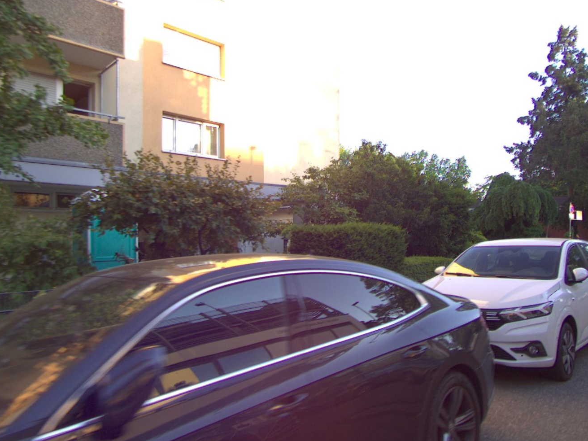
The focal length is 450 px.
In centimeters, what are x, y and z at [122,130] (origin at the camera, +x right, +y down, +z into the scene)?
(-419, -212, 1067)

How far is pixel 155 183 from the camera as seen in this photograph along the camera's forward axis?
6.38 meters

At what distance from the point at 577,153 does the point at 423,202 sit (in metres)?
31.5

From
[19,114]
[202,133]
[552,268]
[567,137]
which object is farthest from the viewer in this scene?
[567,137]

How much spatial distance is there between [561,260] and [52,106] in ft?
22.2

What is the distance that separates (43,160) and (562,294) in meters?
9.53

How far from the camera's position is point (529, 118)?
43919mm

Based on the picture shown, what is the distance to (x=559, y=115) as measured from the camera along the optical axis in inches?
1749

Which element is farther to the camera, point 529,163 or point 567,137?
point 529,163

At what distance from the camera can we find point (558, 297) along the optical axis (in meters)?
4.83

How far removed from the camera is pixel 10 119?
557 cm

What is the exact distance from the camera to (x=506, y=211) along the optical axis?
119 ft

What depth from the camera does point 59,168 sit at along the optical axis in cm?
949

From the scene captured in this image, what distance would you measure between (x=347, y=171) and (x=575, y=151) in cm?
3277

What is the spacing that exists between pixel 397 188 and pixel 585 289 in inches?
338

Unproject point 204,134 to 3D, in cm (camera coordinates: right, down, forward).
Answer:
(-315, -291, 1551)

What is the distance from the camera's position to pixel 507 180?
39534 mm

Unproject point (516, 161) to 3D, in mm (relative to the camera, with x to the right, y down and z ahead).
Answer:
(21056, -5402, 43645)

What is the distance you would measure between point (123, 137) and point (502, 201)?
107ft

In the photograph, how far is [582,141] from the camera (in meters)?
37.1

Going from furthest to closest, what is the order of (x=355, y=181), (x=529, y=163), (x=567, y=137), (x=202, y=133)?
1. (x=529, y=163)
2. (x=567, y=137)
3. (x=202, y=133)
4. (x=355, y=181)

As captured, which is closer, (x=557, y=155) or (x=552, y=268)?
(x=552, y=268)
